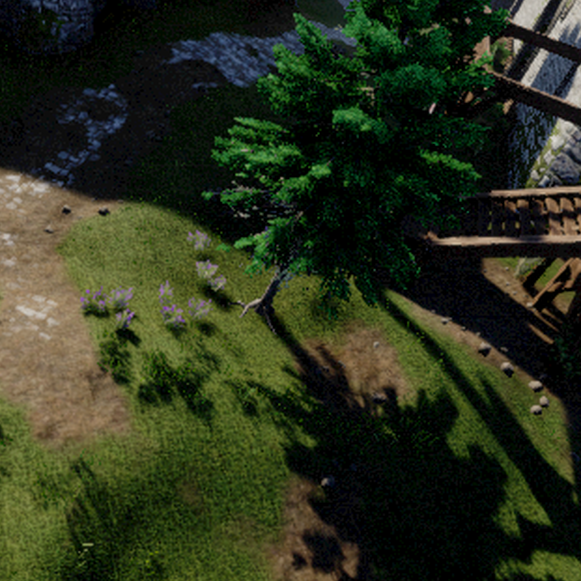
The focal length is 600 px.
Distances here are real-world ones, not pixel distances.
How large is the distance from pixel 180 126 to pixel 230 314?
24.7ft

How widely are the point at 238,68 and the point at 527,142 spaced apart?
50.2 ft

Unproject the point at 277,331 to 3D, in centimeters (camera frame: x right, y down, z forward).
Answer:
(-47, 113, 1641)

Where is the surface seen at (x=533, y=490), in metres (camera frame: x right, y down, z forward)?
(5.76, 4.89, 15.56)

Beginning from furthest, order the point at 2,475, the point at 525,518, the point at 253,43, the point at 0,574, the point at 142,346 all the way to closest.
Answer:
the point at 253,43
the point at 525,518
the point at 142,346
the point at 2,475
the point at 0,574

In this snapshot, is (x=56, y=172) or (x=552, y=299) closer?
(x=56, y=172)

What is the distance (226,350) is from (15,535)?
6787mm

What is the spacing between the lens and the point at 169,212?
17.8m

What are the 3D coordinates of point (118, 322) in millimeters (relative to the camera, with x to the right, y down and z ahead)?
(-4289, 783, 14217)

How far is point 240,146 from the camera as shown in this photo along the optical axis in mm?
13394

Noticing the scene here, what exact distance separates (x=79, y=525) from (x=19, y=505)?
1.16 metres

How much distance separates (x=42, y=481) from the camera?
10742mm

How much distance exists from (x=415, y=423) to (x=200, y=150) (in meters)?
10.8

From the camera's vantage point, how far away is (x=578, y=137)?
83.9 ft

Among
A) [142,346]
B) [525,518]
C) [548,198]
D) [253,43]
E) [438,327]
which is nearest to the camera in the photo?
[142,346]

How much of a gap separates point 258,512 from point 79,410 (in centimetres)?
435

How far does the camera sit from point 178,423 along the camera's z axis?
12.7 m

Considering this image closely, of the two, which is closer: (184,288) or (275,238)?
(275,238)

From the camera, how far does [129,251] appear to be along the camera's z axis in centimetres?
1670

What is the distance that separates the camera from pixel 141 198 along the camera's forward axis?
57.9 ft

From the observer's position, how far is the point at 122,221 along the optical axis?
17334 millimetres

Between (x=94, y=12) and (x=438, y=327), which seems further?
(x=94, y=12)

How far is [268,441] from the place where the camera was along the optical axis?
527 inches
